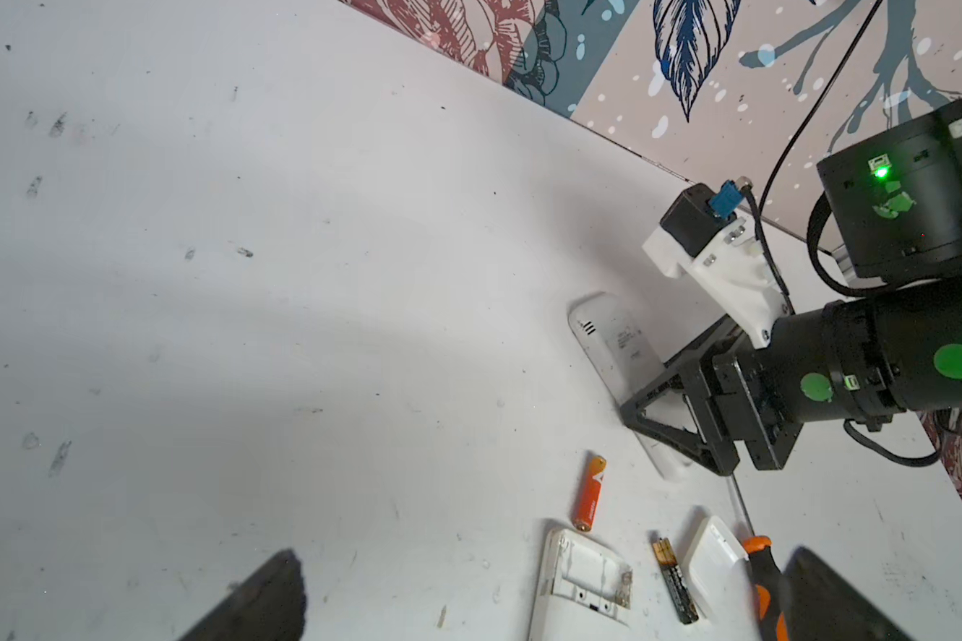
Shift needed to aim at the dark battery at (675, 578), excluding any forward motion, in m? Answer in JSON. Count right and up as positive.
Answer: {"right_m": 0.085, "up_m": -0.190}
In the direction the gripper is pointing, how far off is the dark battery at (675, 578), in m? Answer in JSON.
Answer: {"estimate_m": 0.129}
